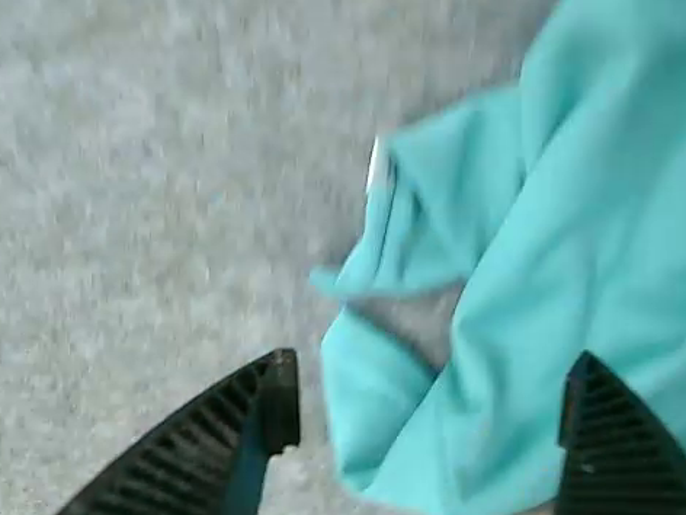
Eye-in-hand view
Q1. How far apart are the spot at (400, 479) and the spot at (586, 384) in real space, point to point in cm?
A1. 14.2

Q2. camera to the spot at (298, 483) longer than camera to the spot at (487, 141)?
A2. Yes

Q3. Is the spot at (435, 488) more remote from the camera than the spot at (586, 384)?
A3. Yes

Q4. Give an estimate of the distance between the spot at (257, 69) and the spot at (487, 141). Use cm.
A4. 8.9

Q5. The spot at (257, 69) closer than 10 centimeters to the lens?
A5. No

